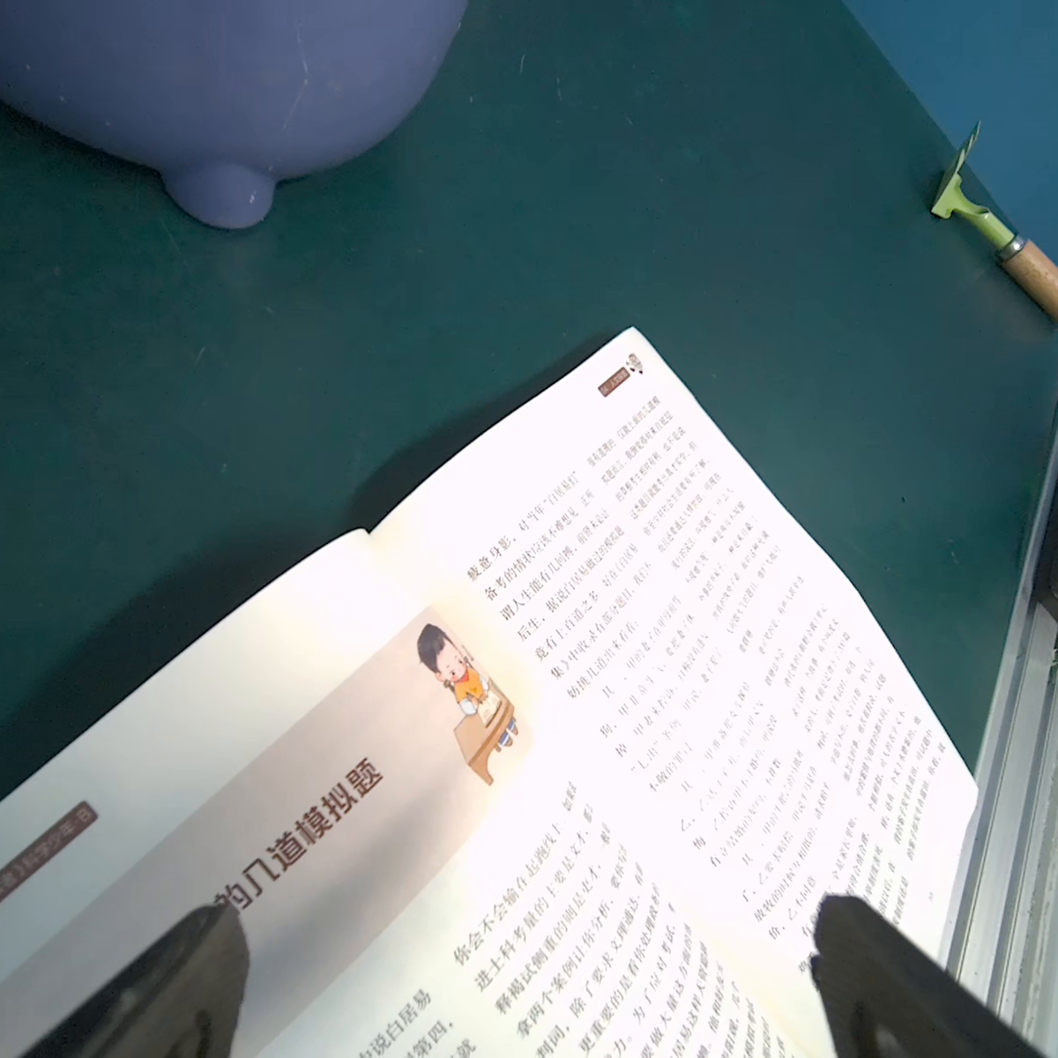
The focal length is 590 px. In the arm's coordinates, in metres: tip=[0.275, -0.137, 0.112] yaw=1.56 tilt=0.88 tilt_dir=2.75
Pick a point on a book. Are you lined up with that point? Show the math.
Book: pixel (526, 765)
Going straight down, the gripper lands at: (423, 832)
Error right in the picture: about 0.032 m
Error up in the picture: about 0.015 m
Picture right, in the arm's axes = (cos(yaw), sin(yaw)) = (cos(1.56), sin(1.56)) = (0.011, 1.000)
Picture up, in the arm's axes = (-sin(yaw), cos(yaw)) = (-1.000, 0.011)
Move = error right * picture right + error up * picture up = 0.032 * (0.011, 1.000) + 0.015 * (-1.000, 0.011) = (-0.015, 0.032) m
Goal = tip + move = (0.275, -0.137) + (-0.015, 0.032) = (0.260, -0.105) m
Distance to move = sqrt((-0.015)^2 + 0.032^2) = 0.035 m
Lined up (within 0.02 m)? 0.035 >= 0.02, so no
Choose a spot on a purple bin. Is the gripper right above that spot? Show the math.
Purple bin: pixel (238, 93)
Going straight down, the gripper lands at: (423, 832)
Error right in the picture: about -0.070 m
Error up in the picture: about 0.180 m
Picture right, in the arm's axes = (cos(yaw), sin(yaw)) = (cos(1.56), sin(1.56)) = (0.011, 1.000)
Picture up, in the arm's axes = (-sin(yaw), cos(yaw)) = (-1.000, 0.011)
Move = error right * picture right + error up * picture up = -0.070 * (0.011, 1.000) + 0.180 * (-1.000, 0.011) = (-0.181, -0.068) m
Goal = tip + move = (0.275, -0.137) + (-0.181, -0.068) = (0.094, -0.205) m
Distance to move = sqrt((-0.181)^2 + (-0.068)^2) = 0.193 m
Lined up (within 0.02 m)? 0.193 >= 0.02, so no
